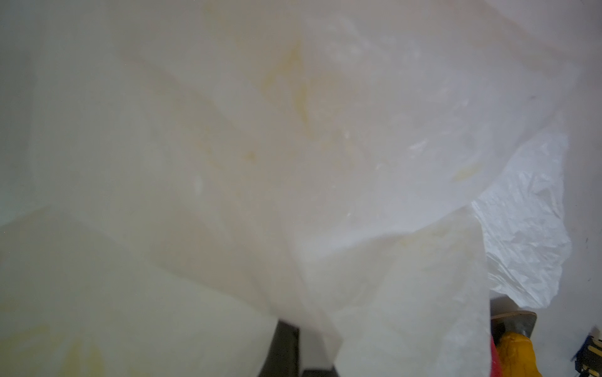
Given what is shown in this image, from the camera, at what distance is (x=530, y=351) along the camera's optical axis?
10.83 inches

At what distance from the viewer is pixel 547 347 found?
1.219 feet

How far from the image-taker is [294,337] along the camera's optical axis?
2.76 inches

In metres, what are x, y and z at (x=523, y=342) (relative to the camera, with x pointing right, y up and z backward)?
(0.300, -0.194, -0.280)

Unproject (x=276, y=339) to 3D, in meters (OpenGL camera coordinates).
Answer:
(-0.008, -0.047, -0.069)

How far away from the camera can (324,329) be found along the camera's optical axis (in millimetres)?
205

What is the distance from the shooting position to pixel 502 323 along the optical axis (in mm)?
297

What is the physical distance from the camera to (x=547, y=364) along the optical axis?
1.260ft

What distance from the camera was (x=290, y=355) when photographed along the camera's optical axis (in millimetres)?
63

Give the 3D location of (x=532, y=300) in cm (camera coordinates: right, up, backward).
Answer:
(35.1, -15.9, -31.4)

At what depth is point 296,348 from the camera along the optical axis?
6.8 cm

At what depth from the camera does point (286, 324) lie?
0.08 m
